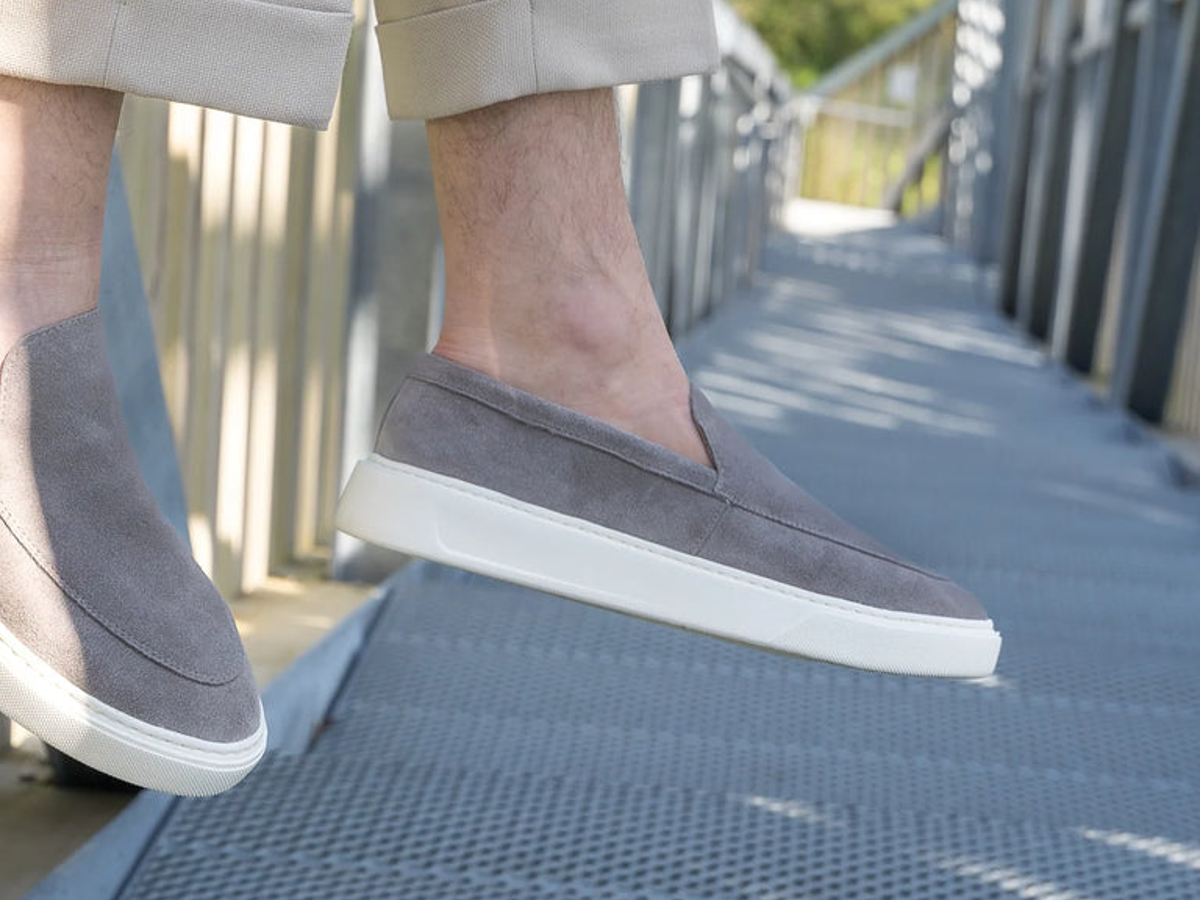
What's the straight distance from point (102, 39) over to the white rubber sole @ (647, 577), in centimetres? My estimate is 38.1 centimetres.
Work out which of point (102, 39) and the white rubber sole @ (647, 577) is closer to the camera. I'd say point (102, 39).
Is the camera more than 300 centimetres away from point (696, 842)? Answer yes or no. No
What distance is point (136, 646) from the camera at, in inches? The camera is 40.1 inches from point (136, 646).
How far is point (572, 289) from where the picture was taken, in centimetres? 119.7 centimetres, roughly.
